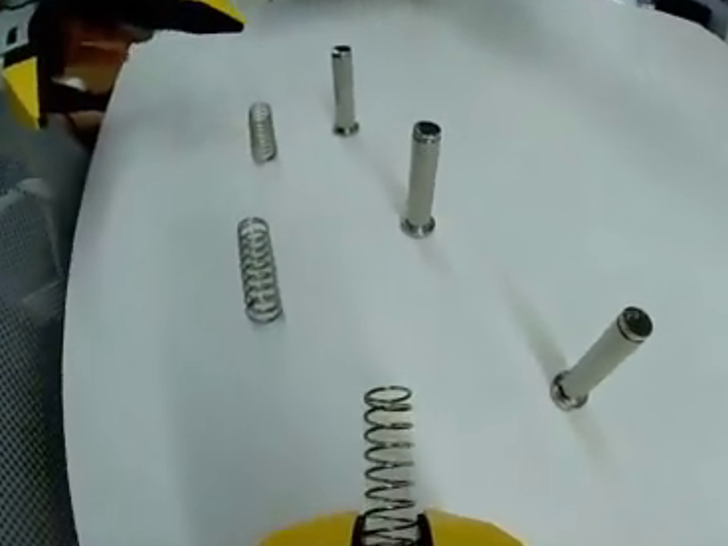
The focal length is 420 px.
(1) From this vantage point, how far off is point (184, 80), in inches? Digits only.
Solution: 13
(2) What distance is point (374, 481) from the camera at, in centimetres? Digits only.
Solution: 13
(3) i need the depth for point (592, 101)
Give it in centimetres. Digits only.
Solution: 30
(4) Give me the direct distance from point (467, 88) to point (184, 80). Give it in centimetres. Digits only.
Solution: 25
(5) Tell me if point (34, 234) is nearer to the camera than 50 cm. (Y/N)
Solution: Y
